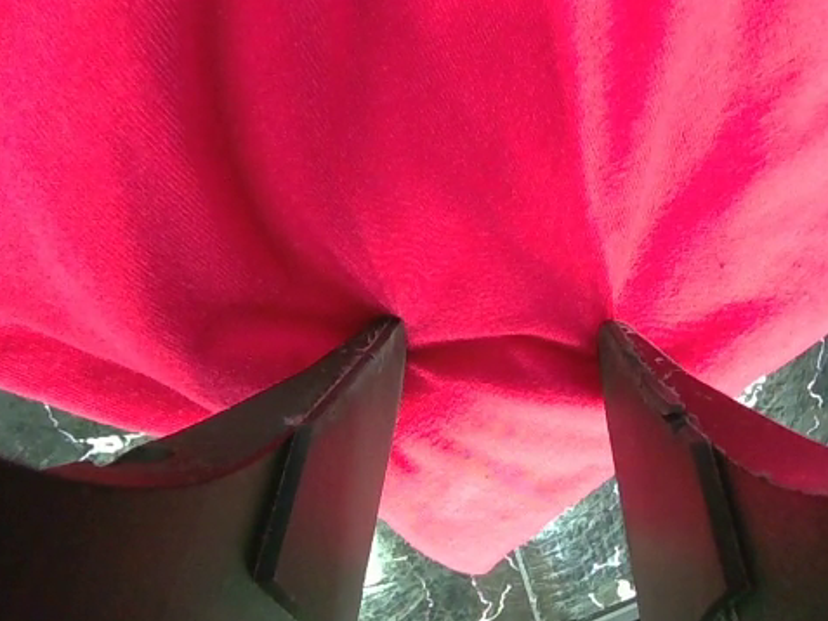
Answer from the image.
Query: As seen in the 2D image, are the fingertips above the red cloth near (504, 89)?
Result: no
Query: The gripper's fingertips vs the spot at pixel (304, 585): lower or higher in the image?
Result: higher
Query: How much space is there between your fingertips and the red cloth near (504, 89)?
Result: about 5.6 centimeters
